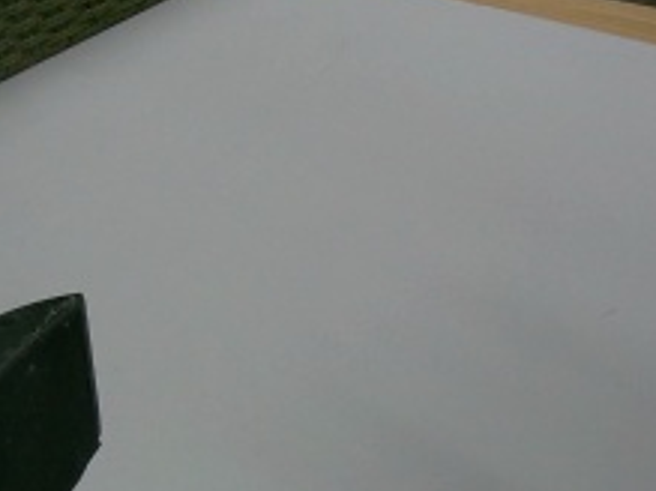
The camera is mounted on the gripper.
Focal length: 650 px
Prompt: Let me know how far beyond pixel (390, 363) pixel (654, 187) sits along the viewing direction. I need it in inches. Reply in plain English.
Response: Around 2.3 inches deeper.

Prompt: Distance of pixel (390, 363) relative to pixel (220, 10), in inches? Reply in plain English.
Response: I get 13.8 inches.

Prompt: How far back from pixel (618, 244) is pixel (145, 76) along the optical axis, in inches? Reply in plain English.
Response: It's 6.0 inches farther away.

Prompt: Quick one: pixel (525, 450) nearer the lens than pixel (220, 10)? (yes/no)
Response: Yes

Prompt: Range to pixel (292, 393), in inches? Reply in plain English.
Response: 9.6 inches, roughly.

